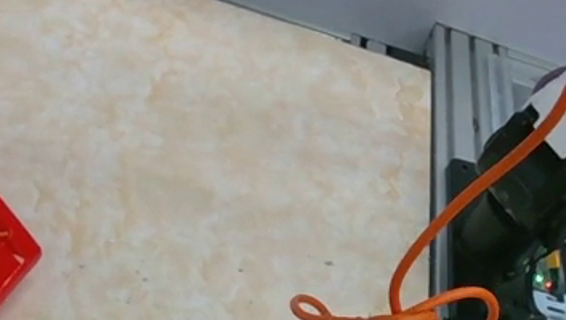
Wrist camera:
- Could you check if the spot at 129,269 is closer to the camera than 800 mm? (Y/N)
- Y.
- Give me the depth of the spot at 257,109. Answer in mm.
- About 635 mm.
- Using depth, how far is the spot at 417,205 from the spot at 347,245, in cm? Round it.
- About 9 cm.
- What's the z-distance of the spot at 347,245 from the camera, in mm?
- About 558 mm.
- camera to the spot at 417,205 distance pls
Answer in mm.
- About 608 mm.
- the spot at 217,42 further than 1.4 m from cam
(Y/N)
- N.
